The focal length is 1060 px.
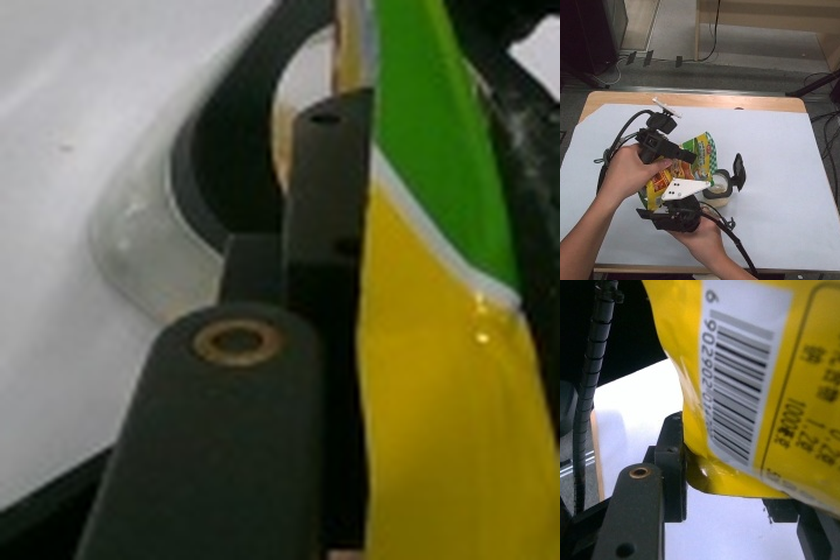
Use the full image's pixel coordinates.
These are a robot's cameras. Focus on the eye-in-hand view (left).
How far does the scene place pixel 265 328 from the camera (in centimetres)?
8.0

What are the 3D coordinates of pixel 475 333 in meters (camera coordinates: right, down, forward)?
(0.015, 0.004, 0.079)

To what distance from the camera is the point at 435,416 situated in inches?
3.00

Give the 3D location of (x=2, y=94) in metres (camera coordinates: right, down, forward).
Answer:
(-0.069, -0.047, 0.265)

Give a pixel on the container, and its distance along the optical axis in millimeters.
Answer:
(240,153), 201 millimeters

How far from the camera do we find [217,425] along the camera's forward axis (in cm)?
7.0

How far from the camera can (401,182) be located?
86mm

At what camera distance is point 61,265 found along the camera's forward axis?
26.5 cm

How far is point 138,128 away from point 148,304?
47 millimetres

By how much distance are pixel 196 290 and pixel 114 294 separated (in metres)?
0.02

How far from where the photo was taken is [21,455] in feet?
0.84

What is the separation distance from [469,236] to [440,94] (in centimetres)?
1.3

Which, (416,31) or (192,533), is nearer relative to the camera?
(192,533)

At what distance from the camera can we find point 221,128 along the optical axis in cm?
20.0

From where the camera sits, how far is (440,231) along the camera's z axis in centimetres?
8.4

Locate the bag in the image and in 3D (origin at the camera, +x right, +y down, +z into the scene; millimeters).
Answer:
(445, 406), at (12, 9, 76)
